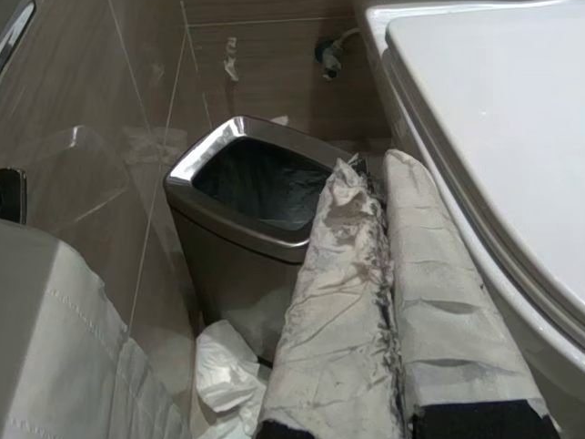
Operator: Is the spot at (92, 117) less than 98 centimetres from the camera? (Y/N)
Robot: Y
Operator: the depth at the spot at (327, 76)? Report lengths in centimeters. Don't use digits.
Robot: one hundred five centimetres
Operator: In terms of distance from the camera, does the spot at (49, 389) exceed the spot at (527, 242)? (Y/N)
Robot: N
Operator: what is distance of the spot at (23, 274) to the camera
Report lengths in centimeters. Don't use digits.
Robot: twenty-four centimetres
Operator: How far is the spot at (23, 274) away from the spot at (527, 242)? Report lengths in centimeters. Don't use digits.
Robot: thirty-four centimetres
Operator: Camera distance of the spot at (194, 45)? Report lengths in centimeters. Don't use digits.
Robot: one hundred nine centimetres
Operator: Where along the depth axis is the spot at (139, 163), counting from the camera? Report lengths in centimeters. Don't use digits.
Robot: sixty-seven centimetres
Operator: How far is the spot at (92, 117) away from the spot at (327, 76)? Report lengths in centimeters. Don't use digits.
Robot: sixty centimetres
